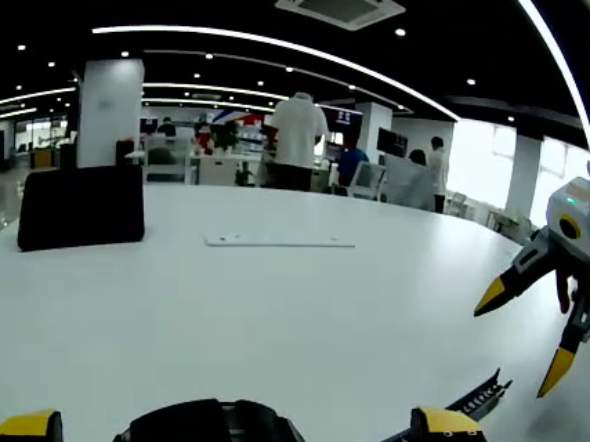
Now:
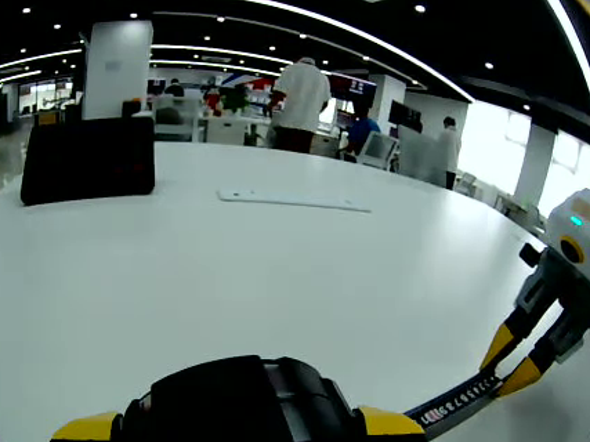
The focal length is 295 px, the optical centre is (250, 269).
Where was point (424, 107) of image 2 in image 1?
[411, 131]
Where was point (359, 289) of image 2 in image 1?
[344, 326]
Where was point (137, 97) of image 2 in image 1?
[130, 136]
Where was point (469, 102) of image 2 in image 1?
[454, 122]
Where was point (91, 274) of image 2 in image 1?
[86, 321]
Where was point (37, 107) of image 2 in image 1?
[33, 144]
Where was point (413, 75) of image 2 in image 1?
[399, 100]
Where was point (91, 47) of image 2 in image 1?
[85, 86]
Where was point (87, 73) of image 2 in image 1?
[81, 113]
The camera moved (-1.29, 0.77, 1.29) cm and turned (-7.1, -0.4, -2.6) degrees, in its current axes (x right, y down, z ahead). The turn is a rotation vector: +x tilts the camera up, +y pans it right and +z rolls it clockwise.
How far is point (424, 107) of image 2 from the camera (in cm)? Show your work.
In image 1: (411, 131)
Lens distortion: too large to triangulate
Depth by eye ~ 541.5 cm
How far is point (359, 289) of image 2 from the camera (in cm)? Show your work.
In image 1: (344, 326)
Lens distortion: too large to triangulate
Depth by eye ~ 28.9 cm
